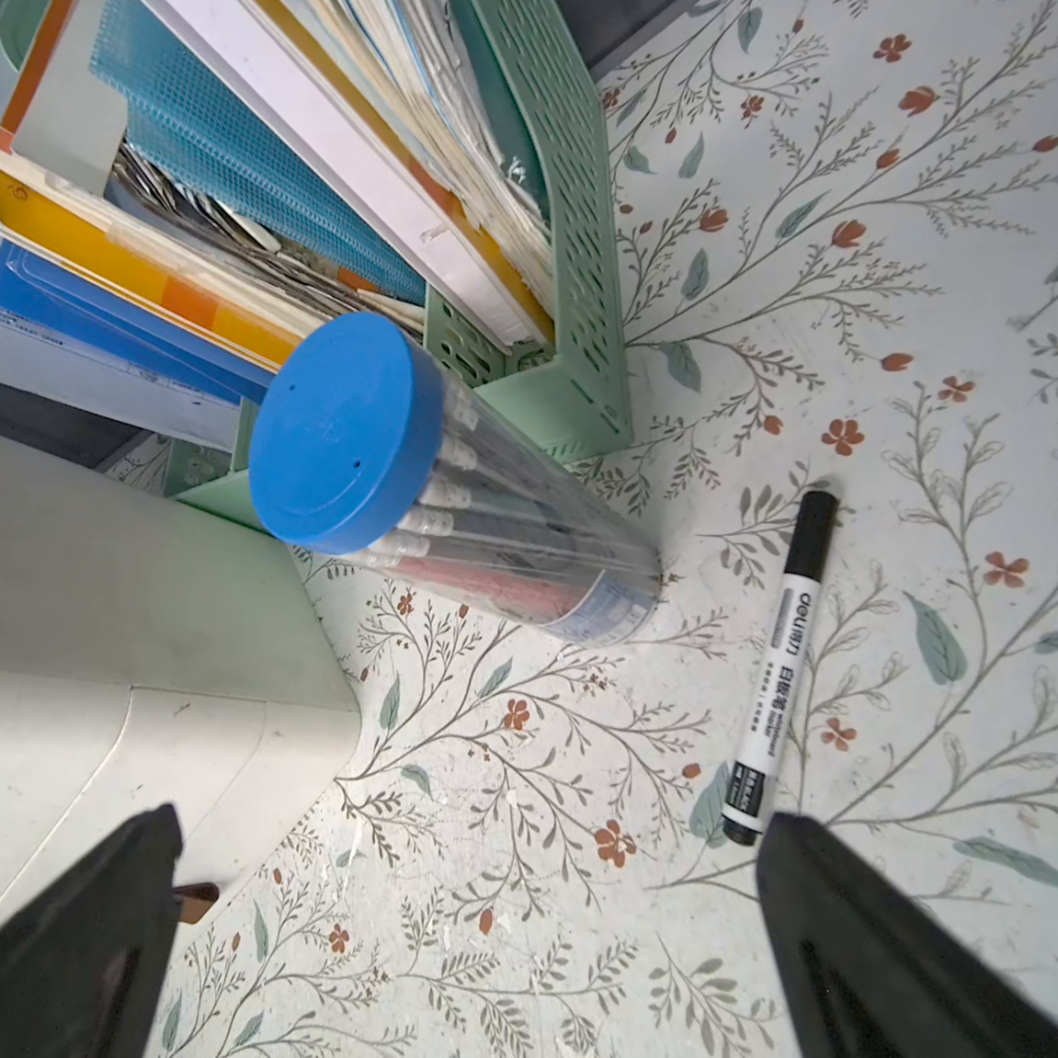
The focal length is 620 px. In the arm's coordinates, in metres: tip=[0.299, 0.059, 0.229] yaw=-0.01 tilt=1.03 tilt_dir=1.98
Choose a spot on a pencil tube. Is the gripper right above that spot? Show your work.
Pencil tube: pixel (348, 434)
Where the gripper would land: (770, 827)
Offset right in the picture: about -0.054 m
Offset up in the picture: about 0.091 m
Picture right, in the arm's axes = (cos(yaw), sin(yaw)) = (cos(-0.01), sin(-0.01)) = (1.000, -0.010)
Picture up, in the arm's axes = (-sin(yaw), cos(yaw)) = (0.010, 1.000)
Move = offset right * picture right + offset up * picture up = -0.054 * (1.000, -0.010) + 0.091 * (0.010, 1.000) = (-0.053, 0.092) m
New position = tip + move = (0.299, 0.059) + (-0.053, 0.092) = (0.246, 0.151) m
Distance to move = sqrt((-0.053)^2 + 0.092^2) = 0.106 m
Lined up (within 0.02 m)? 0.106 >= 0.02, so no
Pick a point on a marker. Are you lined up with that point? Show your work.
Marker: pixel (782, 661)
Where the gripper would land: (770, 827)
Offset right in the picture: about 0.018 m
Offset up in the picture: about 0.059 m
Picture right, in the arm's axes = (cos(yaw), sin(yaw)) = (cos(-0.01), sin(-0.01)) = (1.000, -0.010)
Picture up, in the arm's axes = (-sin(yaw), cos(yaw)) = (0.010, 1.000)
Move = offset right * picture right + offset up * picture up = 0.018 * (1.000, -0.010) + 0.059 * (0.010, 1.000) = (0.019, 0.059) m
New position = tip + move = (0.299, 0.059) + (0.019, 0.059) = (0.318, 0.118) m
Distance to move = sqrt(0.019^2 + 0.059^2) = 0.062 m
Lined up (within 0.02 m)? 0.062 >= 0.02, so no
